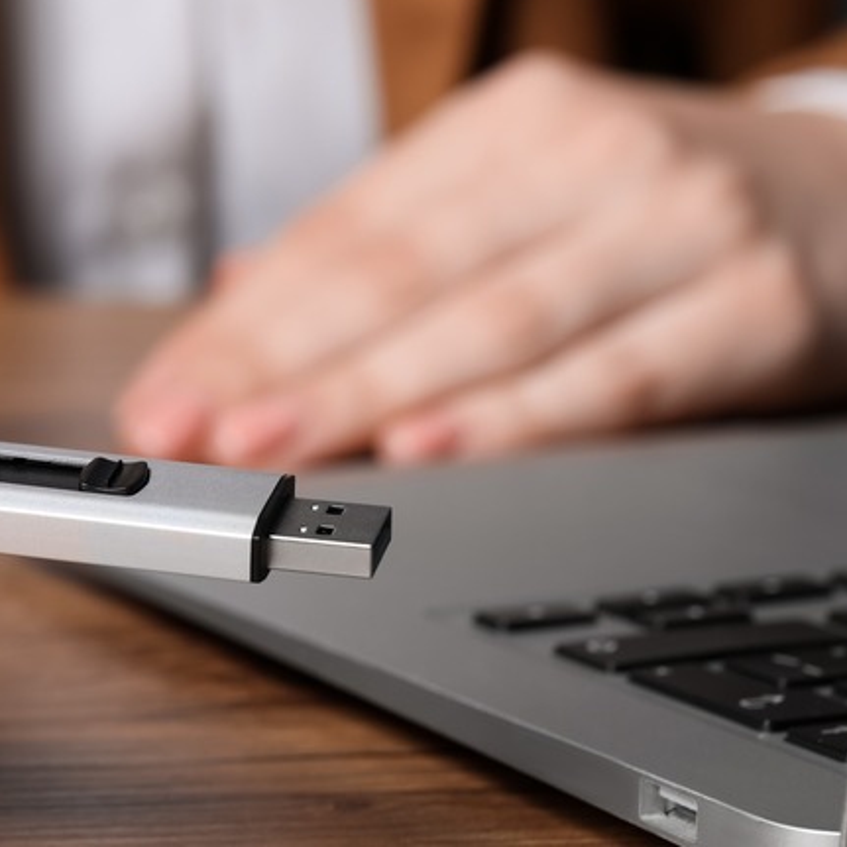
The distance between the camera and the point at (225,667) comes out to 14.9 in.
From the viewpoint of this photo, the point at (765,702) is 12.5 in away.
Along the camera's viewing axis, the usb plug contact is 10.9 in out.
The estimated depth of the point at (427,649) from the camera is 13.7 in.
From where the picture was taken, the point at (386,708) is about 13.7 in away.
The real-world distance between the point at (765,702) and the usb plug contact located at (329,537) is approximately 2.8 in.
